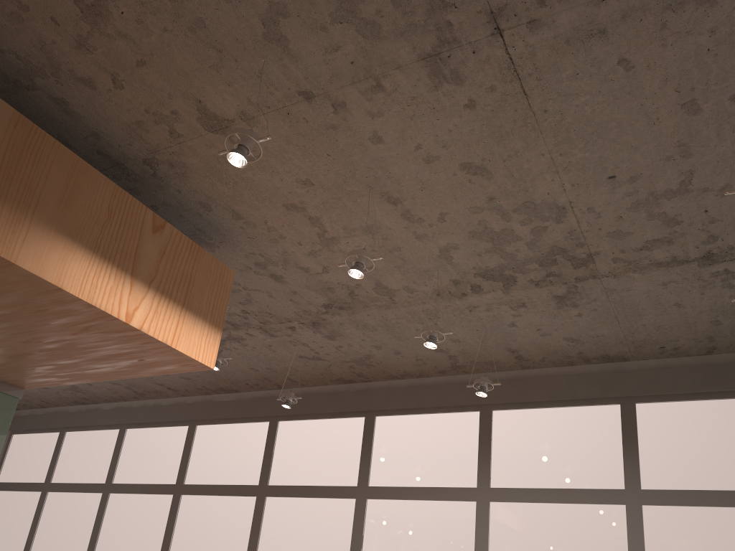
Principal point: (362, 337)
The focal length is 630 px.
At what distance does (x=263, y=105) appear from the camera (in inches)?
101

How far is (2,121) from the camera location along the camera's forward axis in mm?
2392

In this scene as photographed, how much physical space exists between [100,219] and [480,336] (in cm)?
260

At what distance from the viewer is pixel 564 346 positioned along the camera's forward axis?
173 inches

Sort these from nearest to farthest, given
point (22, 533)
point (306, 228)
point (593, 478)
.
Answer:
point (306, 228) < point (593, 478) < point (22, 533)

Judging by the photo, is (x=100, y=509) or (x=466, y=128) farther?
(x=100, y=509)

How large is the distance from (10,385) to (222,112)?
2413 millimetres

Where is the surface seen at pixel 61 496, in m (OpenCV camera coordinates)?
(-3.29, 1.74, 6.91)

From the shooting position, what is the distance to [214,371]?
5.74m

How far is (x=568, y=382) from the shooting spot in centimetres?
461

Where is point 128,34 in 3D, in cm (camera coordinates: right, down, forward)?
(-85, -110, 231)

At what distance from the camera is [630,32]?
207 centimetres

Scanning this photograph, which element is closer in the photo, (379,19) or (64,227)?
(379,19)

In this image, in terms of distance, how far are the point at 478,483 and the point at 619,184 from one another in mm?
2603

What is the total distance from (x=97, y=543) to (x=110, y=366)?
377 cm

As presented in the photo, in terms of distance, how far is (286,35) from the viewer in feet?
7.33

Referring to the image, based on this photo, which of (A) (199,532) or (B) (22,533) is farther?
(B) (22,533)

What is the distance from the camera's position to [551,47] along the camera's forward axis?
216cm

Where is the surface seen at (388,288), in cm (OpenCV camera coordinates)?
(16, -30, 390)

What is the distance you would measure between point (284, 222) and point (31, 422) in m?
5.84

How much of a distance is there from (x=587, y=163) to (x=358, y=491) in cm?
332

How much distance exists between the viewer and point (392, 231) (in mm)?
3306

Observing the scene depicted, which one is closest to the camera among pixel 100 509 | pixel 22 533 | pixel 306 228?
pixel 306 228
